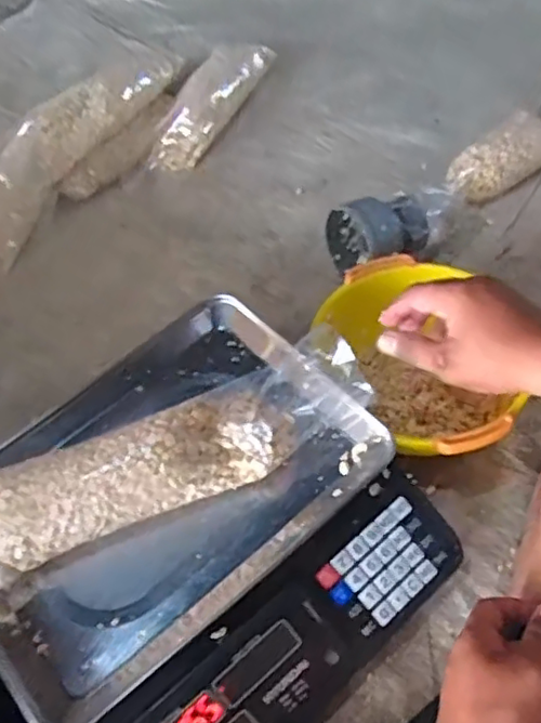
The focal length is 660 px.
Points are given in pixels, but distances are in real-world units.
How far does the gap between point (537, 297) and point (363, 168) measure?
31.1cm

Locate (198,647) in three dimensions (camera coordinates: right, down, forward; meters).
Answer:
(-0.055, 0.217, 0.483)

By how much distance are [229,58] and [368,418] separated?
0.714 metres

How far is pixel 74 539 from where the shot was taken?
0.497m

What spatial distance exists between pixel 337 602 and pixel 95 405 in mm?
279

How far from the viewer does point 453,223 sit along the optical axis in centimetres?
83.1

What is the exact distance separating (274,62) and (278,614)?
86.9 centimetres

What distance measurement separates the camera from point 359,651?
507 mm

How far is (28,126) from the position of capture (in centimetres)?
90.4

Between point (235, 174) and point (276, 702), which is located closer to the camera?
point (276, 702)

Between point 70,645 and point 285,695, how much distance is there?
166 millimetres

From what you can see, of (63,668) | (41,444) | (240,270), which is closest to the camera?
(63,668)

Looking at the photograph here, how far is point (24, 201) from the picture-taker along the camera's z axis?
90.1 cm

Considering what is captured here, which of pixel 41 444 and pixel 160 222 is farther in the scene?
pixel 160 222

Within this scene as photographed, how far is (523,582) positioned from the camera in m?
0.501

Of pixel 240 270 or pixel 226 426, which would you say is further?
pixel 240 270

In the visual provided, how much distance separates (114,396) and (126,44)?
795 mm

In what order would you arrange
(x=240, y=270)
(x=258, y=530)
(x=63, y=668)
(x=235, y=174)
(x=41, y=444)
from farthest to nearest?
(x=235, y=174), (x=240, y=270), (x=41, y=444), (x=258, y=530), (x=63, y=668)

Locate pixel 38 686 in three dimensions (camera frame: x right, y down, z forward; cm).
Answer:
(-16.2, 22.7, 44.9)

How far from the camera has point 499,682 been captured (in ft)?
1.265

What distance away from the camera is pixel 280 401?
0.578 m

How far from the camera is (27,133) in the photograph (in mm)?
899

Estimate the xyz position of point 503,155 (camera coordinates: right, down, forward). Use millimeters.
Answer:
(295, -259, 836)
